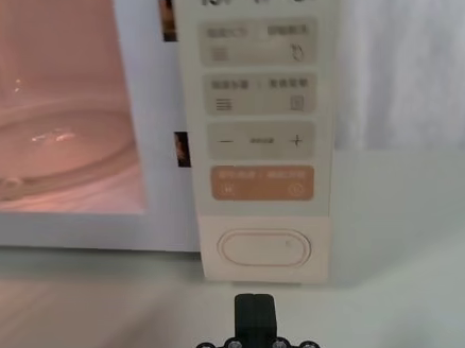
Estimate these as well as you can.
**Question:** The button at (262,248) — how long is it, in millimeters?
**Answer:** 60 millimeters

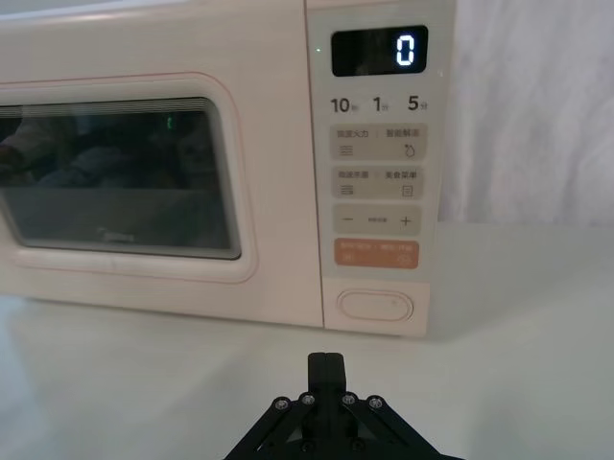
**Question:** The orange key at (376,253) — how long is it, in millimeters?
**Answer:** 59 millimeters

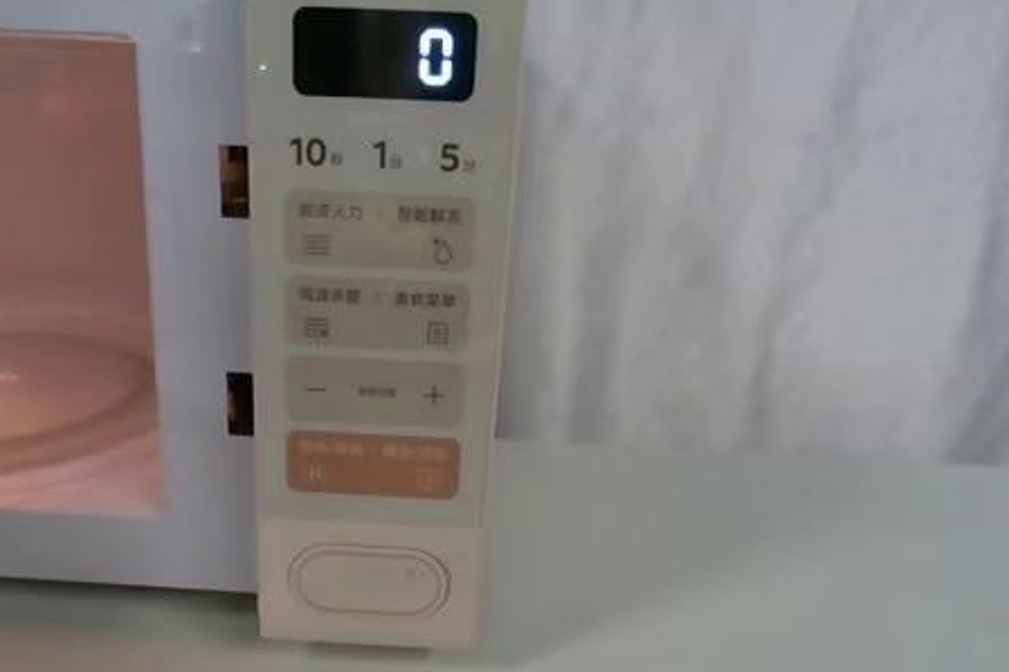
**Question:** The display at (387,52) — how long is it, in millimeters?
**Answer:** 52 millimeters

